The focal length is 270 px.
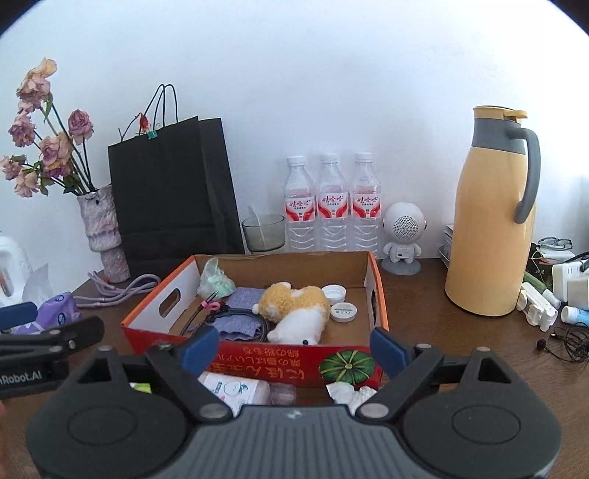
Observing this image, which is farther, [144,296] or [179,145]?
[144,296]

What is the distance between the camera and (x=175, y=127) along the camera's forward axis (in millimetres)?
410

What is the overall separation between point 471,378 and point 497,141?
1.193 ft

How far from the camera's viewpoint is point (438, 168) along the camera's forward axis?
0.47 metres

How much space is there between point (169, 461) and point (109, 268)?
27.32 inches

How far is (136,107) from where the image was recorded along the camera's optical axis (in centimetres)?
49.2

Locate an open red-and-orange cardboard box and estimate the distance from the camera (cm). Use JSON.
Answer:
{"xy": [258, 361], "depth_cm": 27.8}

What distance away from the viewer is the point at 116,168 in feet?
1.50

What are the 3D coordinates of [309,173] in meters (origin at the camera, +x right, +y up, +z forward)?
(0.028, 0.180, 0.514)

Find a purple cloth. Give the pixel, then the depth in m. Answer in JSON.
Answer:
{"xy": [239, 324], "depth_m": 0.379}

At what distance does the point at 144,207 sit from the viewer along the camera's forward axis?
0.48 m

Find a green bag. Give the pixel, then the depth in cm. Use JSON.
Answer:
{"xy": [215, 282], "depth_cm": 44.3}

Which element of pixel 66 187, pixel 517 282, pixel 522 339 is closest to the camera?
pixel 522 339

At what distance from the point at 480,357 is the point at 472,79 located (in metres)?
0.59

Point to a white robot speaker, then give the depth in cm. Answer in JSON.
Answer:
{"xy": [403, 236], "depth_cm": 47.6}

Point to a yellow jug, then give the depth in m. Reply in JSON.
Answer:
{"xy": [493, 217], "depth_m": 0.298}

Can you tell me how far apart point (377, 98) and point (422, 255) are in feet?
1.12

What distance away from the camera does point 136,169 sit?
1.494ft

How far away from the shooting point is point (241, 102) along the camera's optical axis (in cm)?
47.3

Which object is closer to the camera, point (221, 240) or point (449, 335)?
point (449, 335)

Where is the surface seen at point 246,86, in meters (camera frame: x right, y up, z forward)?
(-0.097, 0.357, 0.457)

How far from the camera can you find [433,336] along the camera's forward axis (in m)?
0.34

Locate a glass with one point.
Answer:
[263, 232]
